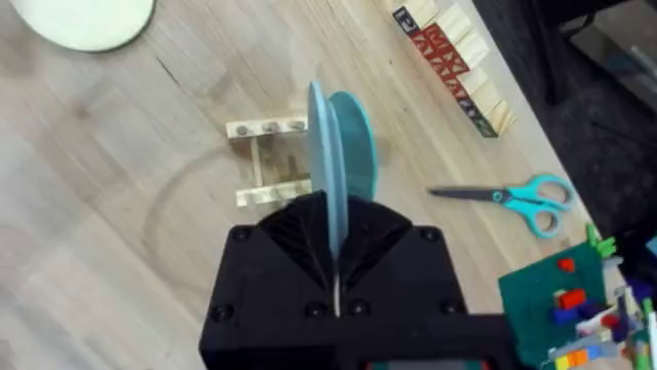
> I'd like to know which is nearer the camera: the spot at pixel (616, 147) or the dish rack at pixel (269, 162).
dish rack at pixel (269, 162)
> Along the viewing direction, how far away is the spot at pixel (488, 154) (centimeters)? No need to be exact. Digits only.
46
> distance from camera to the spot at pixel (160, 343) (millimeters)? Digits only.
384
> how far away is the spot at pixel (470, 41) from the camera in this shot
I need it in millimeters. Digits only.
370
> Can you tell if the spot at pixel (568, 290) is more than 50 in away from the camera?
no
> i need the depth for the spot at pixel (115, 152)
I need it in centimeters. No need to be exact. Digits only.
35
